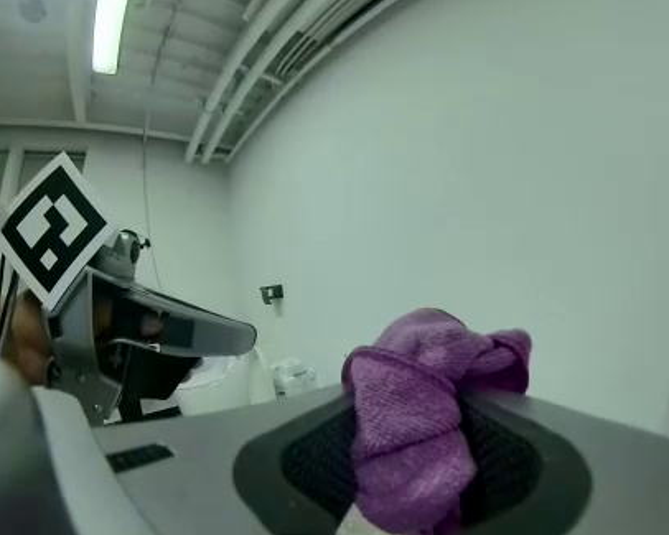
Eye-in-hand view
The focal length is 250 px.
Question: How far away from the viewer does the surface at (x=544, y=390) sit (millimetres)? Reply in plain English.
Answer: 603 millimeters, roughly.

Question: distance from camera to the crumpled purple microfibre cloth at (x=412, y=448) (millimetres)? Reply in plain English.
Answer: About 71 millimeters.

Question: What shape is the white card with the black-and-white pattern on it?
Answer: Square, tilted like a diamond

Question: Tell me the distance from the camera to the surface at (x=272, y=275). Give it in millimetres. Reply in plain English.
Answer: Roughly 2074 millimeters.

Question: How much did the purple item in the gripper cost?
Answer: I can't tell its price from the photo.

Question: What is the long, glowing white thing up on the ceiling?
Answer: A ceiling light

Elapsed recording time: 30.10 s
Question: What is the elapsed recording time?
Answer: 30.10 s

